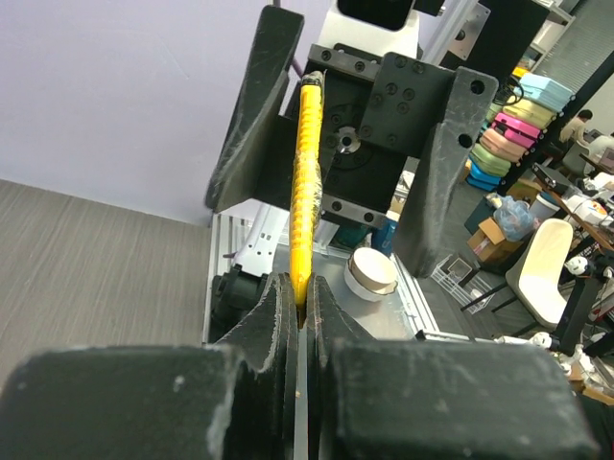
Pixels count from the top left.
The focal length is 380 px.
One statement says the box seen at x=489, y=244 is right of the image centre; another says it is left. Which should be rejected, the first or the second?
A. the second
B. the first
A. the second
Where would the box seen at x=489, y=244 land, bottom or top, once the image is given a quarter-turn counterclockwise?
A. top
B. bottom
A. top
